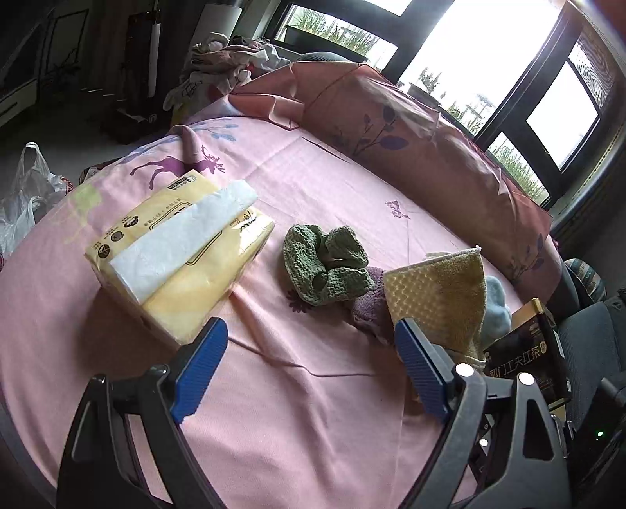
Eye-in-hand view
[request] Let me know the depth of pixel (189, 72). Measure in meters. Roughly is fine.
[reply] 0.39 m
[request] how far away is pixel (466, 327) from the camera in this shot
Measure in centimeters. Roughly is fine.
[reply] 18 cm
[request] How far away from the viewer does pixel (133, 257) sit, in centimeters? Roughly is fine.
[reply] 10 cm
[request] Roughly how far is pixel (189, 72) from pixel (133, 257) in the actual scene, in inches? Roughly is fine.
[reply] 22 in
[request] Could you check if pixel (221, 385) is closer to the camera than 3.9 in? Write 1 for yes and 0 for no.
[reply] 0
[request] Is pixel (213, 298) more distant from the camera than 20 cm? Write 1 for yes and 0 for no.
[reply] 0
